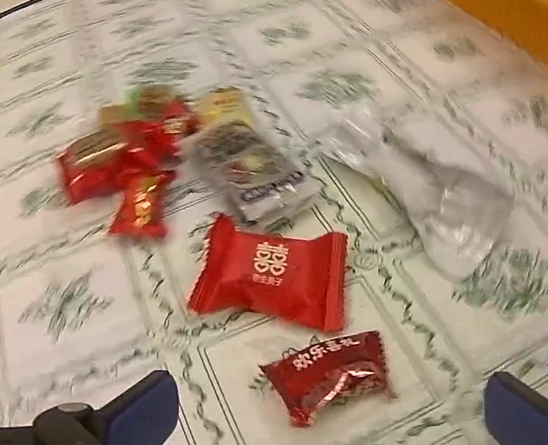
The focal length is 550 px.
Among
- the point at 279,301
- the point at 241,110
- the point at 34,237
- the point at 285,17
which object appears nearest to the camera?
the point at 279,301

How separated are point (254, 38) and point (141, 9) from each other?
137 millimetres

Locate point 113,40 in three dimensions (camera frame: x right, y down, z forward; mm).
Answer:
(-142, -157, 444)

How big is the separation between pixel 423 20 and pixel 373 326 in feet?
0.913

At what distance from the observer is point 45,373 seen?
247 mm

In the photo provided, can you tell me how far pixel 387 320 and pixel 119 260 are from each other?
0.472ft

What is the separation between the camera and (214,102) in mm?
349

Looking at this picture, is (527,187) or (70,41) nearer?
(527,187)

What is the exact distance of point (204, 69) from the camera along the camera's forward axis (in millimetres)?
398

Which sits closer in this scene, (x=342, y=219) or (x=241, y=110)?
(x=342, y=219)

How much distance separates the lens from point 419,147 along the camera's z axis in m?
0.314

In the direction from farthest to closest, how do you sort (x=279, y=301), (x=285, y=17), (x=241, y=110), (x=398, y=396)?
(x=285, y=17)
(x=241, y=110)
(x=279, y=301)
(x=398, y=396)

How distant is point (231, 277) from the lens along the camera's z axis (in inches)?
9.43

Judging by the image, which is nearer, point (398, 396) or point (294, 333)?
point (398, 396)

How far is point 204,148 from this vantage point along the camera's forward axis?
0.304 metres

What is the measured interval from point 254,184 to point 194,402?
11.4 cm

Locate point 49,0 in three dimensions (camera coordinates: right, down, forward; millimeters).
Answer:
(-255, -247, 540)

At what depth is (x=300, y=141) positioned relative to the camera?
0.329 m

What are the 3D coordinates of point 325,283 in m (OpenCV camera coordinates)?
(0.023, 0.027, 0.245)

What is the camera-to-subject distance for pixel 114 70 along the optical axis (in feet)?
1.354

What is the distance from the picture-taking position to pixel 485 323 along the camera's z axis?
0.233m

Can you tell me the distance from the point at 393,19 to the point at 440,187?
0.213 meters
